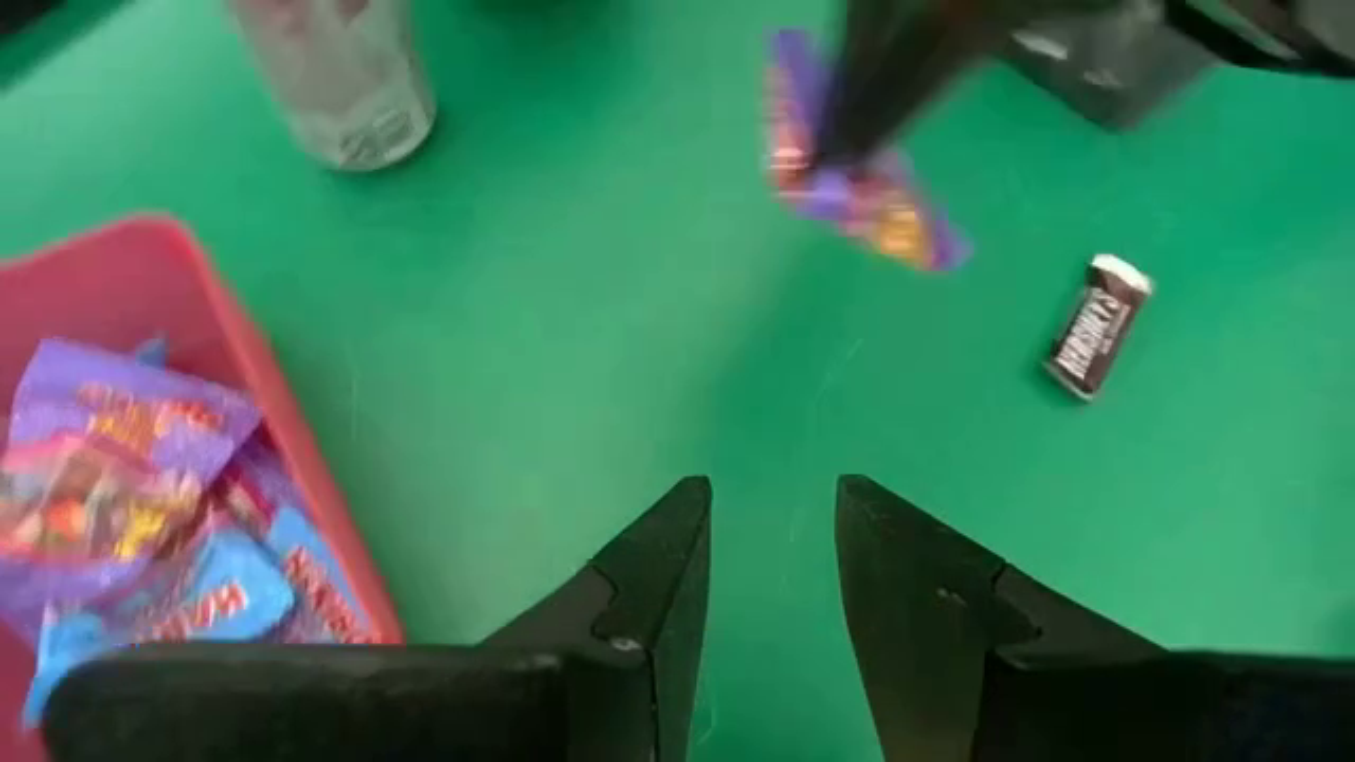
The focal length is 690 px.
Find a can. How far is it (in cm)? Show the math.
Location: (335, 56)
Opposite edges: (274, 92), (416, 55)
Size in the image = √((416 - 274)² + (92 - 55)²) = 147 px
Real size ≈ 5.8 cm
Distance = focal length × real size / size in the image = 690 × 5.8 / 147 = 27.2 cm
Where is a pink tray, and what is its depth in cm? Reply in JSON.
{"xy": [119, 286], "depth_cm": 24.4}
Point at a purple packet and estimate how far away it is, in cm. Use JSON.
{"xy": [862, 197], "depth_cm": 19.9}
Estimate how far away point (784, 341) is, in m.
0.321
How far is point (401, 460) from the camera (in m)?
0.282
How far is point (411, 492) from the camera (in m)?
0.279
